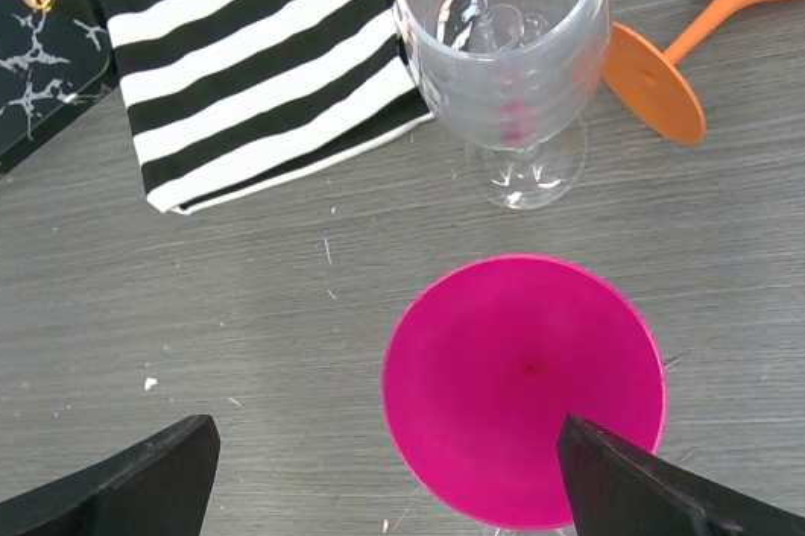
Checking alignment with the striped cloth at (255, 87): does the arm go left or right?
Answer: left
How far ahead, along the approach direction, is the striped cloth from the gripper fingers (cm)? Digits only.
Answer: 27.8
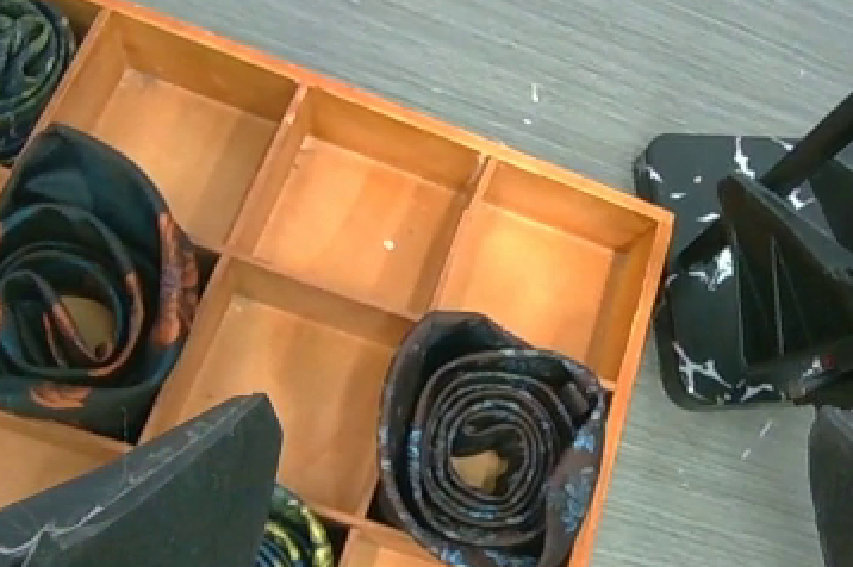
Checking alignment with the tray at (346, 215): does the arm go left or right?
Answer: left
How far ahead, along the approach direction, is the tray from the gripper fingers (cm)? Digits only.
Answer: 22.6
